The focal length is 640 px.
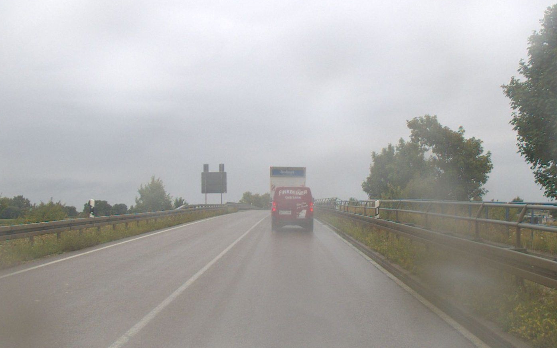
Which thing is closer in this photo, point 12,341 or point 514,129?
point 12,341

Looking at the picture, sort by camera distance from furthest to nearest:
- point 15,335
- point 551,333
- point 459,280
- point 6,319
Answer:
point 459,280 > point 6,319 > point 15,335 > point 551,333

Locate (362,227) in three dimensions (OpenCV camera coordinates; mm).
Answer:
(3438, 2082, 26348)

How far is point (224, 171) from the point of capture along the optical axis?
7706 cm

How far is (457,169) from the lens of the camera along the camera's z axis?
36.6 m

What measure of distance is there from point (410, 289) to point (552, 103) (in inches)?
429

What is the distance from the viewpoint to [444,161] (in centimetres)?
3733

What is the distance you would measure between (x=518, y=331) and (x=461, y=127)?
31.4 meters

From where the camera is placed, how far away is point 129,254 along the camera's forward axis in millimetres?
16457

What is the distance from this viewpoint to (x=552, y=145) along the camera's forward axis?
1895 centimetres

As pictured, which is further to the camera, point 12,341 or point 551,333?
point 12,341

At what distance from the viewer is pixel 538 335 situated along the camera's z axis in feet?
21.3

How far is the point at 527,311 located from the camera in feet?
23.9

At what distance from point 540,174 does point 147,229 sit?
16025 mm

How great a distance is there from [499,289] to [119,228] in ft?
61.6

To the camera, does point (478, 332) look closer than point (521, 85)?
Yes

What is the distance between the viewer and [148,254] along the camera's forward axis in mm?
16703

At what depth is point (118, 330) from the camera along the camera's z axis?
23.4 ft

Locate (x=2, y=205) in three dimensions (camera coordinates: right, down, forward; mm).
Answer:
(-10917, 1195, 25843)

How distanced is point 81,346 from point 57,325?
110 cm

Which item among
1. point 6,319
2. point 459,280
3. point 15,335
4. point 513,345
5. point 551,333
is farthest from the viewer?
point 459,280

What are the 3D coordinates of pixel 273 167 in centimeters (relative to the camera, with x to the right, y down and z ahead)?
(-31, -45, 4549)

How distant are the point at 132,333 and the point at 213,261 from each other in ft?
25.6
